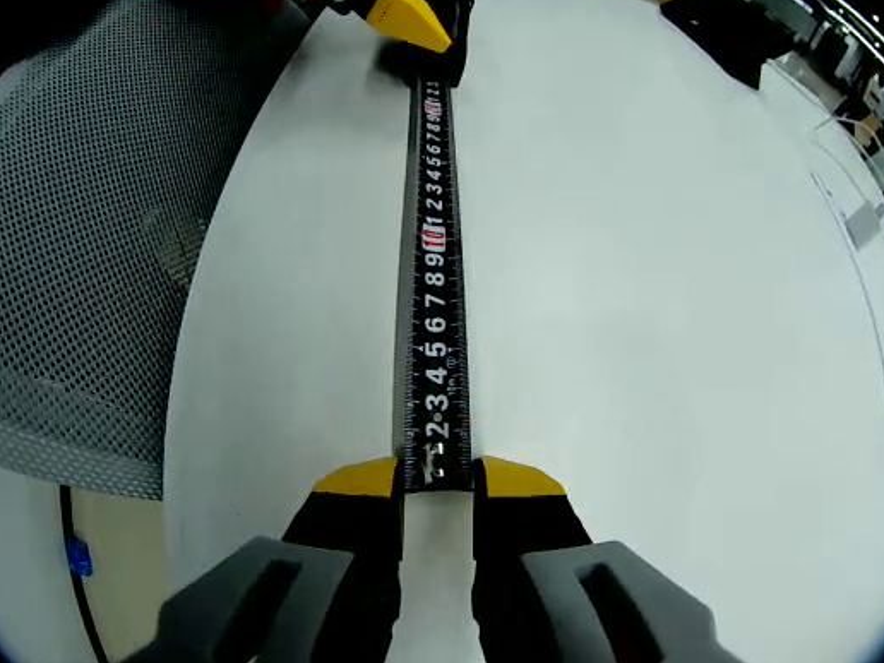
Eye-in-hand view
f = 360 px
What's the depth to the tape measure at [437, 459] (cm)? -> 10.9 centimetres or so.
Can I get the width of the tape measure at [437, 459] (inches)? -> About 0.9 inches across.
